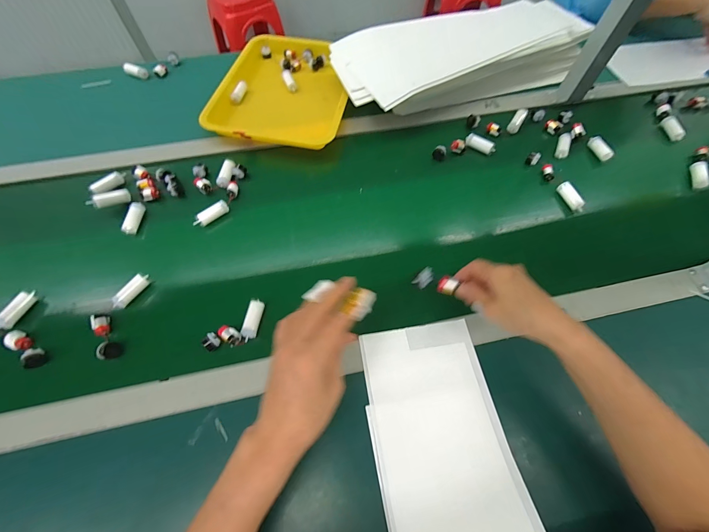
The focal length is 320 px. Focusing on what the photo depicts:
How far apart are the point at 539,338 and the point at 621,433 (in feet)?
0.358

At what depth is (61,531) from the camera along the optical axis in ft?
1.092

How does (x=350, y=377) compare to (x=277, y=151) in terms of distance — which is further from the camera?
(x=277, y=151)

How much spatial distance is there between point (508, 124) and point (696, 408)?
0.526 meters

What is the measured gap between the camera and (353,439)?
372 mm

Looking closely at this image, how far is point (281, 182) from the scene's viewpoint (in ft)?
1.899

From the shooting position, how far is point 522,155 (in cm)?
60.8

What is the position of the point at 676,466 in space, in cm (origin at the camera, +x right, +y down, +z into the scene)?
(27.7, 17.2, 27.2)

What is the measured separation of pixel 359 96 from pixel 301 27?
183.1 cm

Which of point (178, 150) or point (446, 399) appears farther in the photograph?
point (178, 150)

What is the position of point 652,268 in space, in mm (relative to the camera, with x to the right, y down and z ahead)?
(563, 6, 598)

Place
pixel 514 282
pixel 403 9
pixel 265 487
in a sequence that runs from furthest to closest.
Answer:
pixel 403 9
pixel 514 282
pixel 265 487

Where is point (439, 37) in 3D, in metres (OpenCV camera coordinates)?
(0.207, -0.552, 0.768)

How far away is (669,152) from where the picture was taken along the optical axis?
2.058ft

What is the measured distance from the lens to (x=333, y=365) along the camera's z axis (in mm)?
283

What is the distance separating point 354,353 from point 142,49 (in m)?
2.345

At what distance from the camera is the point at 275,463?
26.0 centimetres

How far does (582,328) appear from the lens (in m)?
0.312

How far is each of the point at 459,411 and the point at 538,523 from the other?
120 mm

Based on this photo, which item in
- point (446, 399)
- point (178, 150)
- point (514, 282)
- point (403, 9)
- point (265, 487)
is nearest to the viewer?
point (265, 487)

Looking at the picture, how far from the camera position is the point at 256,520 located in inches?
10.22

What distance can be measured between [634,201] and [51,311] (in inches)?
38.78

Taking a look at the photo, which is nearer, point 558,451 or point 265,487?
point 265,487
